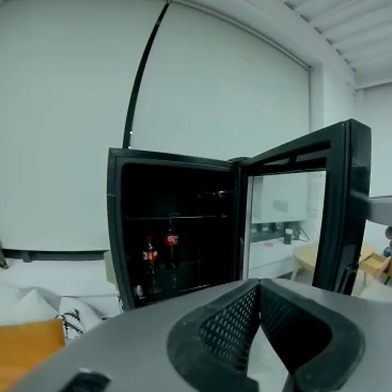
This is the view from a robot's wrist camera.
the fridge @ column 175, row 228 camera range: 0.707 m.
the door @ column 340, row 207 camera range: 0.106 m.
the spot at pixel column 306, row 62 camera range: 1.286 m.
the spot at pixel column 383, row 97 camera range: 1.021 m.
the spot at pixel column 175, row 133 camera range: 1.156 m.
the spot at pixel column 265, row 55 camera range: 1.214 m.
